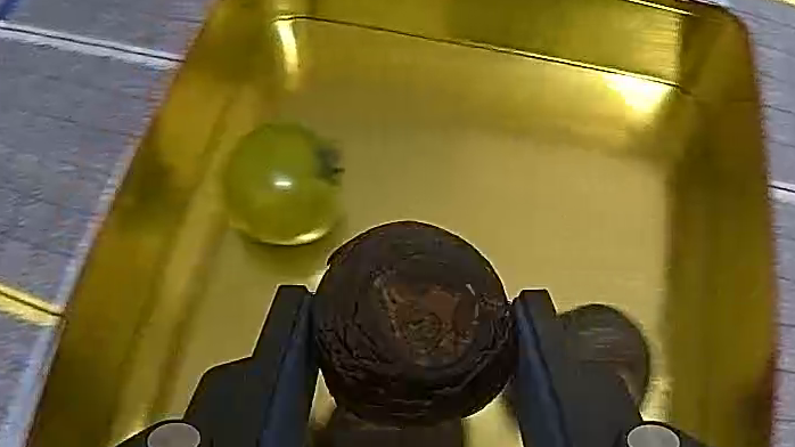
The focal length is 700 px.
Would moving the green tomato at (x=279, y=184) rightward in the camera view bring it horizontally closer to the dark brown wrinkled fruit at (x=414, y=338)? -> yes
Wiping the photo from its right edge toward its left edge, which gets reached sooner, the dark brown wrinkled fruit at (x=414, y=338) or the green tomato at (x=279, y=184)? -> the dark brown wrinkled fruit
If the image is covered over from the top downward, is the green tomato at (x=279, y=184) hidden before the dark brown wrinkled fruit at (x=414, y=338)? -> yes
